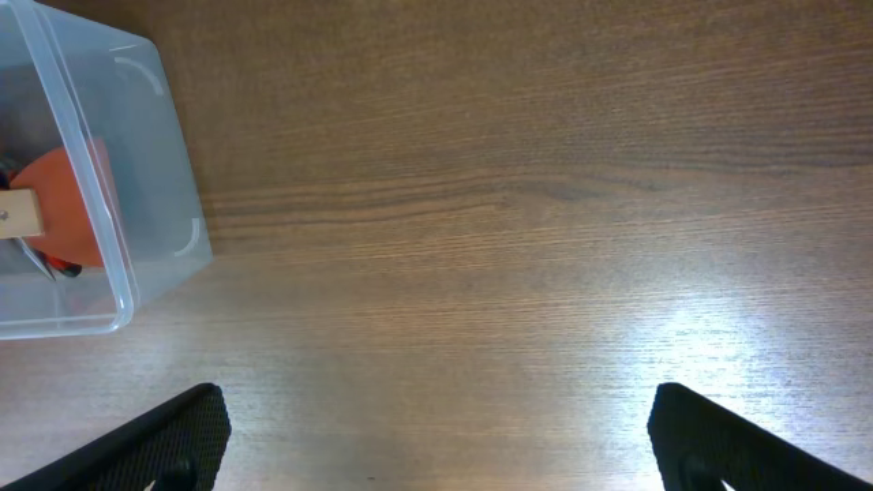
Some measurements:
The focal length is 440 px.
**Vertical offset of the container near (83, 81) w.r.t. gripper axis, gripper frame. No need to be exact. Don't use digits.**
fifty-three millimetres up

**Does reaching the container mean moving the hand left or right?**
left

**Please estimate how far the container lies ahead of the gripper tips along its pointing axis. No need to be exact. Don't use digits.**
one hundred seventy-nine millimetres

